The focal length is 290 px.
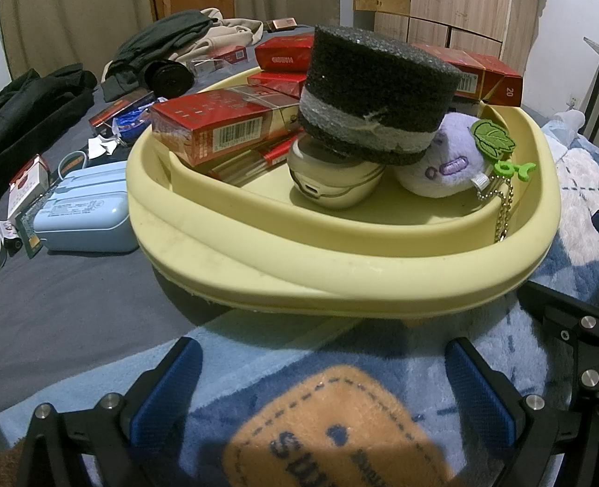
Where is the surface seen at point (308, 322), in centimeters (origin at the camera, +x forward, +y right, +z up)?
(10.7, 0.3, -3.0)

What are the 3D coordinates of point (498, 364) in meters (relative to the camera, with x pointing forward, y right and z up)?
(0.089, 0.081, -0.049)

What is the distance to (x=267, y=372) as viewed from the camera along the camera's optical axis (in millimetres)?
96

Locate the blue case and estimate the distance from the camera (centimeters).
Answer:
[88,218], 13.3 centimeters

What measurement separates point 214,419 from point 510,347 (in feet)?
0.41

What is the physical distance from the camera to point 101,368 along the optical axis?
0.10 meters

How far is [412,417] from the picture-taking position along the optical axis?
3.21 inches

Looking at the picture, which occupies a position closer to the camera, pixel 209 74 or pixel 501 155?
pixel 501 155

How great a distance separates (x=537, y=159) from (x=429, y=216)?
3.47 inches

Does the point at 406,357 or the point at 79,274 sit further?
the point at 79,274

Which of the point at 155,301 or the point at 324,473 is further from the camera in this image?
the point at 155,301

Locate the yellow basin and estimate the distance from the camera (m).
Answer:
(372,274), 0.076 m

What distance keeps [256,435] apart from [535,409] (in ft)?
0.30

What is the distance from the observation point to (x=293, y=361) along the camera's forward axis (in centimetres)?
9.8

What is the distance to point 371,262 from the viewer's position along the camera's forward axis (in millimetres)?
78

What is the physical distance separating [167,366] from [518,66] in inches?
80.03

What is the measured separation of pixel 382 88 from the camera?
0.08m

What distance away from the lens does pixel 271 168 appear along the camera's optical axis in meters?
0.17

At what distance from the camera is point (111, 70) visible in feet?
1.19
